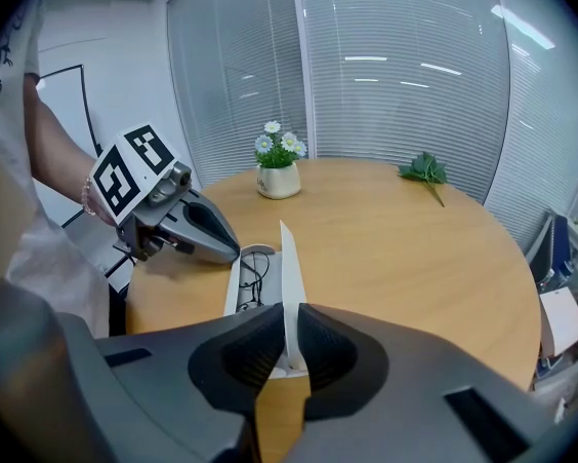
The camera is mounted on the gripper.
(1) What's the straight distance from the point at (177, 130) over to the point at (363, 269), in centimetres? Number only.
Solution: 163.8
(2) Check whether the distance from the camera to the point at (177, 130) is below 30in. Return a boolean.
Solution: false
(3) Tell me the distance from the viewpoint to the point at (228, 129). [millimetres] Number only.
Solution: 943
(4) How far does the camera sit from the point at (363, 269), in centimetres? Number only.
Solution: 19.9
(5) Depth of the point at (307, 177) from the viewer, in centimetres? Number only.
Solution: 52.8
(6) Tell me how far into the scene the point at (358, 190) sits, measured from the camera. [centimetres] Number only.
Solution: 40.5
